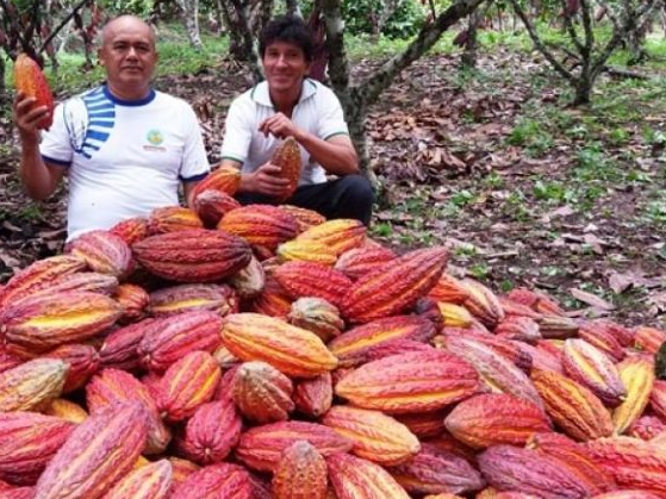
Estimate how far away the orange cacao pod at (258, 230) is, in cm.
184.8
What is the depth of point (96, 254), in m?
1.708
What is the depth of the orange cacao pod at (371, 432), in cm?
128.0
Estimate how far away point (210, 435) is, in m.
1.291
